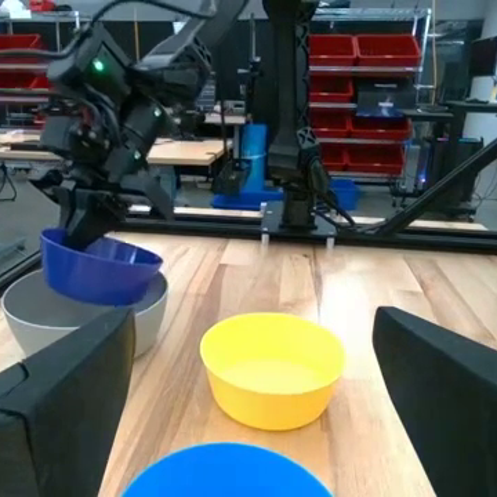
Query: Planning a pinch grasp on the yellow bowl @ (274, 358): how wide is it?
[A] 1 centimetre [B] 5 centimetres [C] 3 centimetres [D] 11 centimetres
Result: D
